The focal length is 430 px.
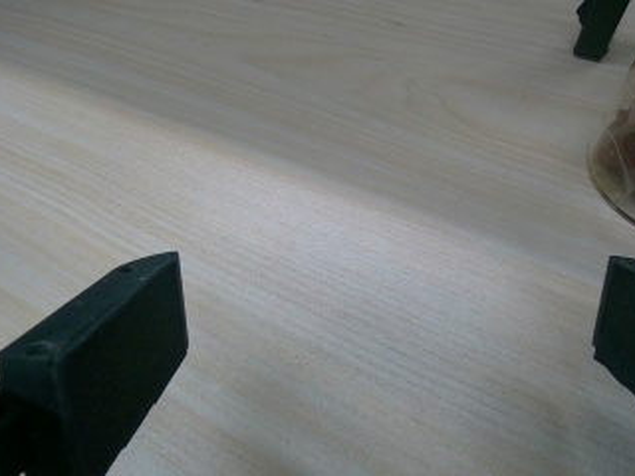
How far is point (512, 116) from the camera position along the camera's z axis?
0.539 feet

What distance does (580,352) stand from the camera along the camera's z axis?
10.9 cm

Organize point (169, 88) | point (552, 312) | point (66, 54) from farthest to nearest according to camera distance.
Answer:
point (66, 54), point (169, 88), point (552, 312)

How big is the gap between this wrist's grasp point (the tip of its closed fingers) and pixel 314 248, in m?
0.03

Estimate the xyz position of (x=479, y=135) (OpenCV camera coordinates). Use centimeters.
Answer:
(6.2, -3.9, 16.0)

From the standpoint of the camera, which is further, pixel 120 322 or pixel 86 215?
pixel 86 215

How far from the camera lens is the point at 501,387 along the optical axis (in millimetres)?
106

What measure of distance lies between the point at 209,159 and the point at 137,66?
8.0cm

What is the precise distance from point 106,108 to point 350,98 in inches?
4.12

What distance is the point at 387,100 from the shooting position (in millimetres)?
177

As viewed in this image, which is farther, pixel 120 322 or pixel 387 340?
pixel 387 340

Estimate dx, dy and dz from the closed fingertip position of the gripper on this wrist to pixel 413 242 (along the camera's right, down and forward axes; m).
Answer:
(0.013, -0.005, 0.023)

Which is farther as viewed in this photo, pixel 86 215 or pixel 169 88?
pixel 169 88

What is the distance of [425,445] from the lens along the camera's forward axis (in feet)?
0.33

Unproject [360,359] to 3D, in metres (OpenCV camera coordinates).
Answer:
(0.012, 0.033, 0.115)

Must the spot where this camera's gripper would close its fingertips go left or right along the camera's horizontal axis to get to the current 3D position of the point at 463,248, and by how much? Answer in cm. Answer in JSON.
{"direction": "right", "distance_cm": 2.8}

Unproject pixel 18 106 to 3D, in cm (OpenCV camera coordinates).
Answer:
(-13.0, -5.8, 19.7)

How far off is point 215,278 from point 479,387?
0.08 m

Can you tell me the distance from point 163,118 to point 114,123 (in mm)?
20

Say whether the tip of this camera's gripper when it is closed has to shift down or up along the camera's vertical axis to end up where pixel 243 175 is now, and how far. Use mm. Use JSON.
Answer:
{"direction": "up", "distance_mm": 29}

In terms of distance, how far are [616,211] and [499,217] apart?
3.8cm

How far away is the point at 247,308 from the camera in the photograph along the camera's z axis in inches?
5.01

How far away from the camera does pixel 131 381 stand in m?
0.07

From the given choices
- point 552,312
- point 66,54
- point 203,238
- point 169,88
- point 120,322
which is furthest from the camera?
point 66,54

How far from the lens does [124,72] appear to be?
207mm

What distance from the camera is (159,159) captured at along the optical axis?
16.8 cm

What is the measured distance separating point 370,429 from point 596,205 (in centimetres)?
10.3
